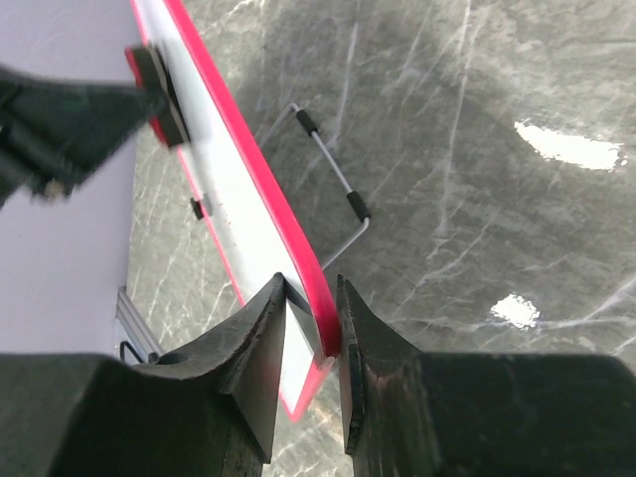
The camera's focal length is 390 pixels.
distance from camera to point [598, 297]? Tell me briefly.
The estimated depth of point [598, 297] from the camera is 21.5 cm.

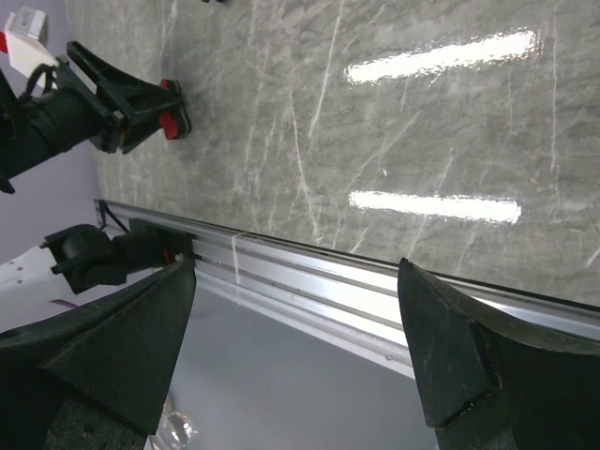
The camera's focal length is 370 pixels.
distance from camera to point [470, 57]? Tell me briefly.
The estimated depth of point [470, 57] from the camera is 23.1 cm.

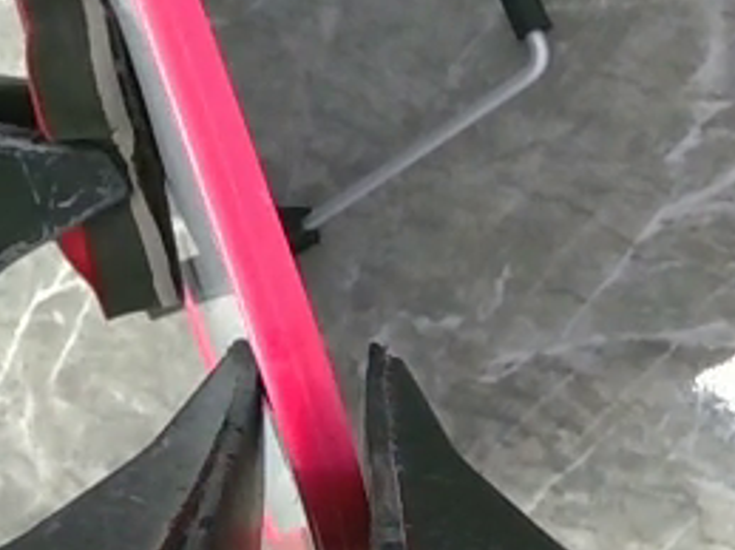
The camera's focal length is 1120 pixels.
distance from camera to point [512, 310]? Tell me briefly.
The estimated depth of point [512, 310] from the camera is 33.2 cm.

